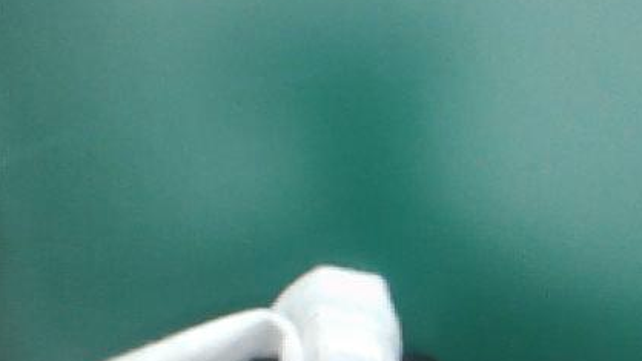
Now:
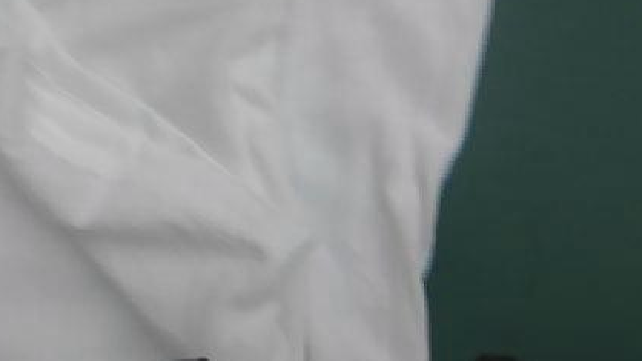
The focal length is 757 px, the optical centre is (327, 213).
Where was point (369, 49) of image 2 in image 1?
out of view
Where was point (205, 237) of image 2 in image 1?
out of view
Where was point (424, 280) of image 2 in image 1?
out of view
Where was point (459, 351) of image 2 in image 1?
out of view
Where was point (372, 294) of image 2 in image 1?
out of view
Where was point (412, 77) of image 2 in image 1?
out of view
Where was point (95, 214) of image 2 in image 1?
out of view
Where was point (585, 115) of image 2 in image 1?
out of view
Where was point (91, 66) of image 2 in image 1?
out of view
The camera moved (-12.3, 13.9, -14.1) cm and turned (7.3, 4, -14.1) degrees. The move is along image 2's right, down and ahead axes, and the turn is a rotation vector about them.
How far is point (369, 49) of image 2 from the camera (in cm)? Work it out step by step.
In image 1: out of view, so can't triangulate
Depth ≈ 26.0 cm
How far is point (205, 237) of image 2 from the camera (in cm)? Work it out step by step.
In image 1: out of view, so can't triangulate
Depth ≈ 26.4 cm
